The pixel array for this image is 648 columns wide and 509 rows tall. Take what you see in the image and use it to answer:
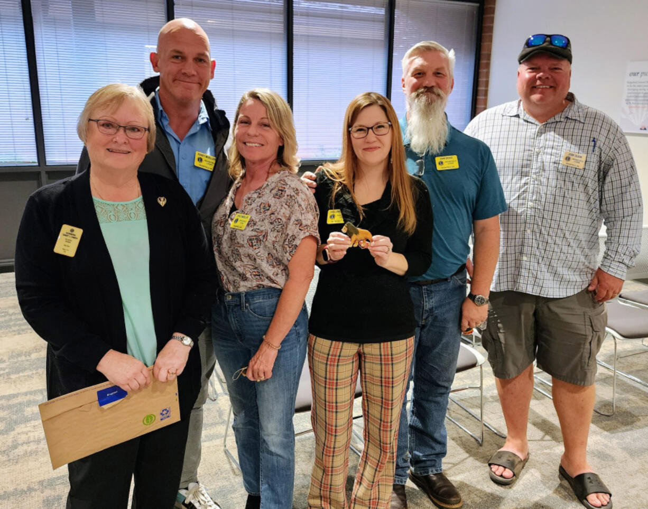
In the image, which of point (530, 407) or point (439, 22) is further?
point (439, 22)

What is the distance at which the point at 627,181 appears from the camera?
7.05 ft

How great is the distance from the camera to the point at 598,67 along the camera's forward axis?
5.78 metres

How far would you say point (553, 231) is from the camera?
2.21 metres

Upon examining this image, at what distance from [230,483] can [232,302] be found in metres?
1.14

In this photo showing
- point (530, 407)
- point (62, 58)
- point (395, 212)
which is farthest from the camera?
point (62, 58)

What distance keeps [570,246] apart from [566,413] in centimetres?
81

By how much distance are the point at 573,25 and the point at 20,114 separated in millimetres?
6426

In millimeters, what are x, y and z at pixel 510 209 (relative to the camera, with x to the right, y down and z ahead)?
(849, -207, 2279)

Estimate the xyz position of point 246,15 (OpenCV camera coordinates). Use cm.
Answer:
(-95, -292, 612)

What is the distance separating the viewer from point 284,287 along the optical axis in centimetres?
169

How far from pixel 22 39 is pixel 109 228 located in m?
5.13

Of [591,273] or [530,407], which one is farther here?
[530,407]

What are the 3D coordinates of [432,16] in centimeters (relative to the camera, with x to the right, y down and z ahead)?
(153, -337, 709)

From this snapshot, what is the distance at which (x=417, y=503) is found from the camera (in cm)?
223

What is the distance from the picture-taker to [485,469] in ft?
8.17

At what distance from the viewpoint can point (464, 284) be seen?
211cm

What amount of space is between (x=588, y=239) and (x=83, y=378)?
2.09 metres

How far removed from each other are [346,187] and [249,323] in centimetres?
59

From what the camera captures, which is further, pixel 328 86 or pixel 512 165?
pixel 328 86

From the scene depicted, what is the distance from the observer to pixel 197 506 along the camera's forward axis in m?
2.10

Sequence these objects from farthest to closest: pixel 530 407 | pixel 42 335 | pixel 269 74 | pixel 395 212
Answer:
pixel 269 74 → pixel 530 407 → pixel 395 212 → pixel 42 335

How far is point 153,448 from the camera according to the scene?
5.34ft
